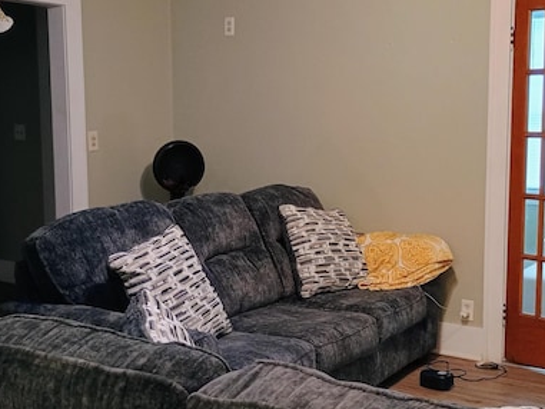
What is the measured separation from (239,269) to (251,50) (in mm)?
1771

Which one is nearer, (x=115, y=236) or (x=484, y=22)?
(x=115, y=236)

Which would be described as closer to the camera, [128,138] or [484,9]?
[484,9]

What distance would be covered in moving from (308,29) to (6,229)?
10.2 ft

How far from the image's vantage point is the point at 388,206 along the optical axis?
4365 millimetres

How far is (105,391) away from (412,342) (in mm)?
2813

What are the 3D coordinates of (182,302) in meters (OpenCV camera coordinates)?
(-0.35, 0.39, 2.99)

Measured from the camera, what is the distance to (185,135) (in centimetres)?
517

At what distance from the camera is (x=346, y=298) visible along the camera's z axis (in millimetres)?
3746

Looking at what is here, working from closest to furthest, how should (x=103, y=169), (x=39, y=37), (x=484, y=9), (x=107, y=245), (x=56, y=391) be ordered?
(x=56, y=391), (x=107, y=245), (x=484, y=9), (x=103, y=169), (x=39, y=37)

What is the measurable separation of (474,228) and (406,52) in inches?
41.8

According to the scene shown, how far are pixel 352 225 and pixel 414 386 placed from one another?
43.8 inches

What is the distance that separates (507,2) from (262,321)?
2.08m

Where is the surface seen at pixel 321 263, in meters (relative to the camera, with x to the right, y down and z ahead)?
(0.25, 0.31, 3.89)

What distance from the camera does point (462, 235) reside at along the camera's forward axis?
4120mm

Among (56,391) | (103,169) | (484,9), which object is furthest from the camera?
(103,169)

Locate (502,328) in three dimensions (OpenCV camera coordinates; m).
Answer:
(1.27, 0.68, 4.06)

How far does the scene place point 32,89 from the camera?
586 cm

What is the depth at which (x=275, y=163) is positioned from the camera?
4.80m

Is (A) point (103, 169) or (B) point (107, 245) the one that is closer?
(B) point (107, 245)

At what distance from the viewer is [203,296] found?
3110 mm

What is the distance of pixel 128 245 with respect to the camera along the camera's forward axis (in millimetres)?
3133

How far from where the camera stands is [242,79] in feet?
16.0
